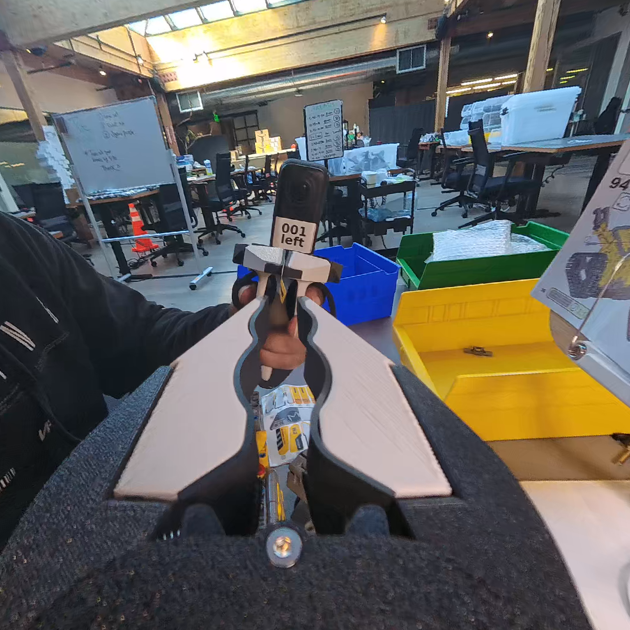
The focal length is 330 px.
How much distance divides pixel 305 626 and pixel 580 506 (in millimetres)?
369

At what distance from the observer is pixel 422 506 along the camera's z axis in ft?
0.201

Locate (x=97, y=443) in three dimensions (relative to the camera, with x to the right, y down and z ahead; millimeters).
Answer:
(-48, 28, 67)

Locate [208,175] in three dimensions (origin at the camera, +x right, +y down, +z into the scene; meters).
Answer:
(-1.541, -1.942, 4.663)

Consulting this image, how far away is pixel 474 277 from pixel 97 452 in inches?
26.07

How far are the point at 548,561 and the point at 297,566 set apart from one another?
0.041m

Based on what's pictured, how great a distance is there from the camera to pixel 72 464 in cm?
6.2

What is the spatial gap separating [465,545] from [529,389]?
32.9 centimetres

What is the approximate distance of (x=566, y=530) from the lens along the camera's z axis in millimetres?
283

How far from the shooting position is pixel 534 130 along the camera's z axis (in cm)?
362.9

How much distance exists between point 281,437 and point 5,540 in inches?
10.43

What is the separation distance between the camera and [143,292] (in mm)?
3034

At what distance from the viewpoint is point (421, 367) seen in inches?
16.70

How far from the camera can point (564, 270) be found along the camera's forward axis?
29.3 centimetres

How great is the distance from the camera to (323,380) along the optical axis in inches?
3.91

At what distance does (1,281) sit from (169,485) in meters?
0.370

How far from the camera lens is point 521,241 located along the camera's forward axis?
74.3cm

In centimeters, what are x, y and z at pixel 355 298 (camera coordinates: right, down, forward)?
(6.8, -2.8, 61.6)
